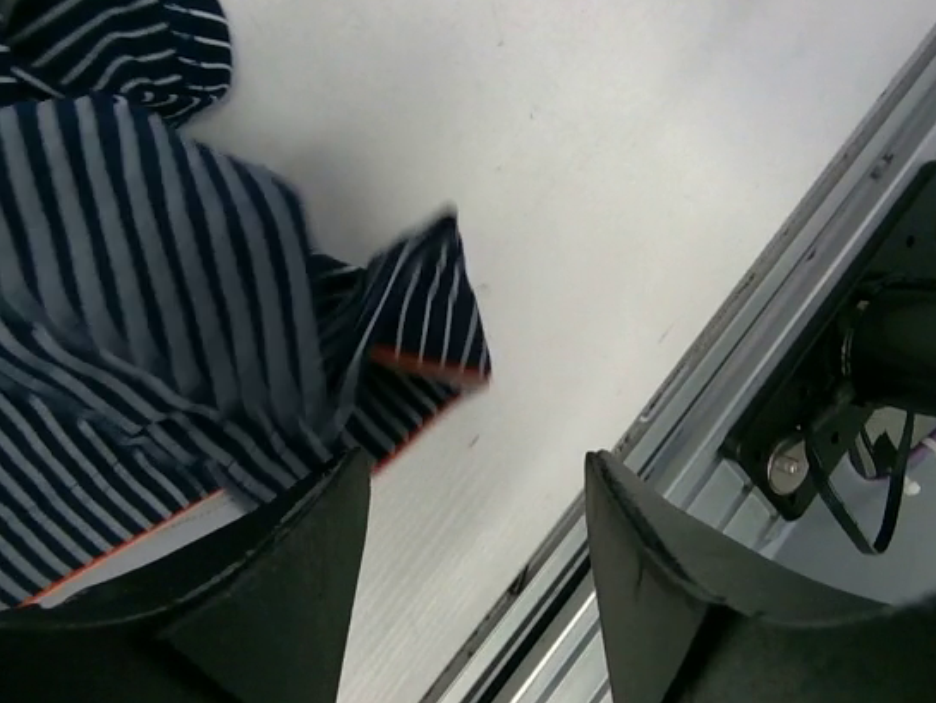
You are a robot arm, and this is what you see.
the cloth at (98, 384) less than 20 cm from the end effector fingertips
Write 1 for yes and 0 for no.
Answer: 1
